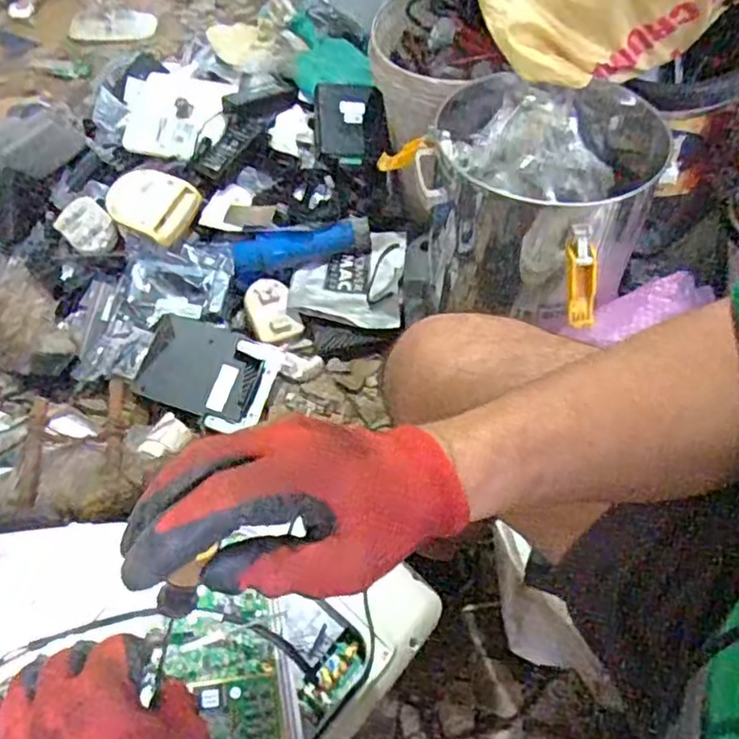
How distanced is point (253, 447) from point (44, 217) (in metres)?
1.17

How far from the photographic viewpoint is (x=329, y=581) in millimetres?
289

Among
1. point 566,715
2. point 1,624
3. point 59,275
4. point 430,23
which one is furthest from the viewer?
point 59,275

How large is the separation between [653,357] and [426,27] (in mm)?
862

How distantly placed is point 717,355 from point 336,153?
0.91m

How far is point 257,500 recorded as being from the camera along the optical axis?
10.58 inches

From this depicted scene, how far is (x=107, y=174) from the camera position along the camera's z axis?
1217 mm

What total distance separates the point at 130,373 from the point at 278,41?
2.359ft

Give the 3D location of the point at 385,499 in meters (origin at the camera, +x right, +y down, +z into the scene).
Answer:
(0.008, 0.061, 0.300)

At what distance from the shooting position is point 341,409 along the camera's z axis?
1015 millimetres

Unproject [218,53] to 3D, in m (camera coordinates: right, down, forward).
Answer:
(-0.293, -0.615, 1.242)

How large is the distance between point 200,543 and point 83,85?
1.68 metres

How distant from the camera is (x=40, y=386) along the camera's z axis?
3.425 ft

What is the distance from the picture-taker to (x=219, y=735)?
0.39 meters

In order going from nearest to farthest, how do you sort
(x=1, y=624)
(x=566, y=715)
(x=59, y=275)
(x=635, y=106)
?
1. (x=1, y=624)
2. (x=566, y=715)
3. (x=635, y=106)
4. (x=59, y=275)

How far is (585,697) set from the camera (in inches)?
29.86

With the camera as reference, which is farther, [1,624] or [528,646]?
[528,646]

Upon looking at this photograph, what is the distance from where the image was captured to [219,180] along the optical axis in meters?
1.15

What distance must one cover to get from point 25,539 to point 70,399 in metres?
0.66

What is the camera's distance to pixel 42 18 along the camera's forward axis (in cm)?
180.2

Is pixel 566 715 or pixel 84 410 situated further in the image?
pixel 84 410

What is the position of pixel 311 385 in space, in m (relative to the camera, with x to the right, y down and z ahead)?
(-0.096, 0.027, 1.051)
